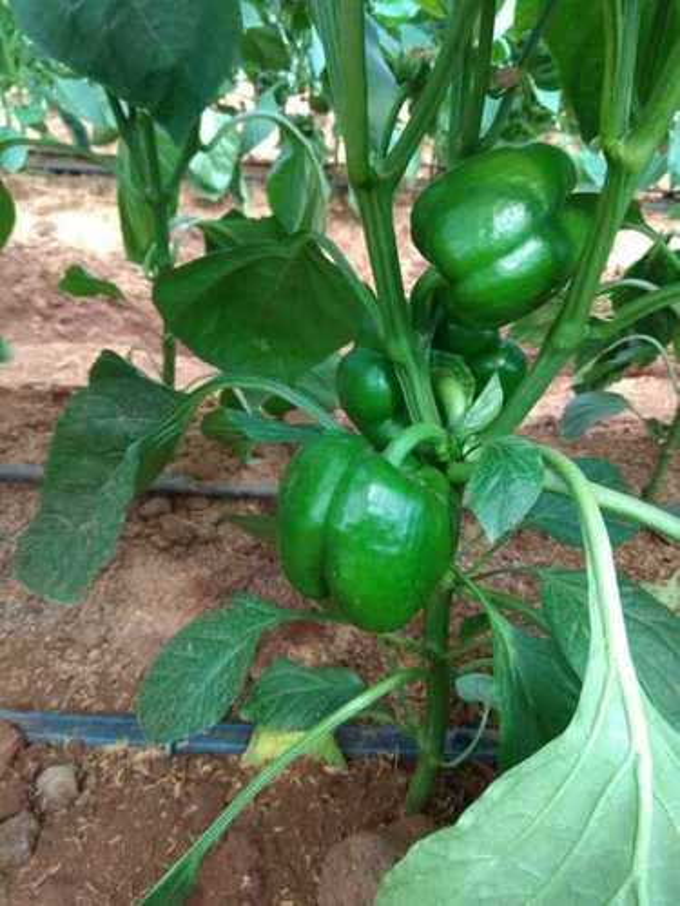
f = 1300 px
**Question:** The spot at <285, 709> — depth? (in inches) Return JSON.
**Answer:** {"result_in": 27.0}

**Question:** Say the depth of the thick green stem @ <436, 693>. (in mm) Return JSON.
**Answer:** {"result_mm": 676}

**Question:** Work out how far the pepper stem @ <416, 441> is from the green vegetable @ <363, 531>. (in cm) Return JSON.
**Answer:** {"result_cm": 4.8}

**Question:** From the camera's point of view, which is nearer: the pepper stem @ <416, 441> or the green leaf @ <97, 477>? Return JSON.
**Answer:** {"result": "pepper stem"}

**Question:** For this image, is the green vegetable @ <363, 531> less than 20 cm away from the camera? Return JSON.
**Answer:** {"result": false}

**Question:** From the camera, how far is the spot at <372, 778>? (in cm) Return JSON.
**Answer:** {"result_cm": 77.2}

